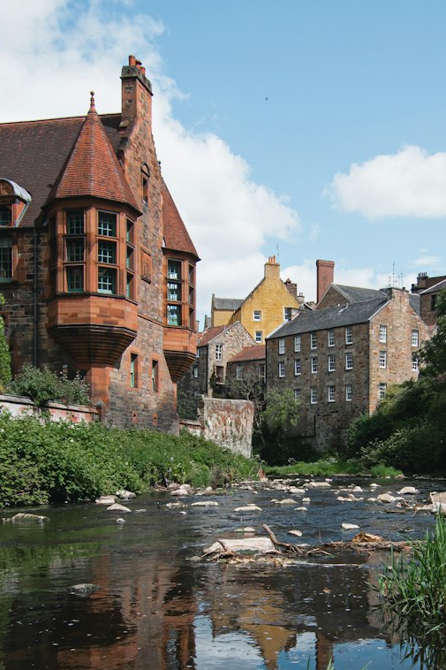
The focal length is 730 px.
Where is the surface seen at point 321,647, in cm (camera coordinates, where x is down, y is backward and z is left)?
(235, -517, -73)

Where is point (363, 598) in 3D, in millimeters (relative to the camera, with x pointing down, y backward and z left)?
(2635, -6897, -1396)

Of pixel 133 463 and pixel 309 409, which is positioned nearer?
pixel 133 463

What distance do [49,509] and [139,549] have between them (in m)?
6.78

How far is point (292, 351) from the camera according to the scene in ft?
206

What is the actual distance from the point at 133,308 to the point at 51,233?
3.91m

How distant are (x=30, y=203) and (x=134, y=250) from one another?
14.1ft

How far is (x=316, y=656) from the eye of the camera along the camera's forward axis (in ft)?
16.1

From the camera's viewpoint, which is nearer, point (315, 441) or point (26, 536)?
point (26, 536)

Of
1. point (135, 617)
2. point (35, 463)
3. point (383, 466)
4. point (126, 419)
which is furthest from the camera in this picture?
point (383, 466)

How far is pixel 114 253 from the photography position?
27.8 m

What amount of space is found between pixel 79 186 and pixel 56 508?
45.8ft

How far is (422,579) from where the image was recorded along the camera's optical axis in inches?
242

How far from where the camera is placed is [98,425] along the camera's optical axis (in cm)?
2328

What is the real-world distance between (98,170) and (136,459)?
1088 cm

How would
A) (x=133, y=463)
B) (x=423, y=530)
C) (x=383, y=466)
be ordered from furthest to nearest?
1. (x=383, y=466)
2. (x=133, y=463)
3. (x=423, y=530)

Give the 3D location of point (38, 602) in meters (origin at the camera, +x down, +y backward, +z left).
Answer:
(2.62, -7.00, 1.81)

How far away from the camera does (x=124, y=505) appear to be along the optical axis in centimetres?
1817

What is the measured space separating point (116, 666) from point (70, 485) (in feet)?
46.0

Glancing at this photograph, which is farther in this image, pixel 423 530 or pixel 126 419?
pixel 126 419

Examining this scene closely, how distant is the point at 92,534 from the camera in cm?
1233

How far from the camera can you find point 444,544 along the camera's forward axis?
611 centimetres

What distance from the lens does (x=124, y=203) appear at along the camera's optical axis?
1103 inches
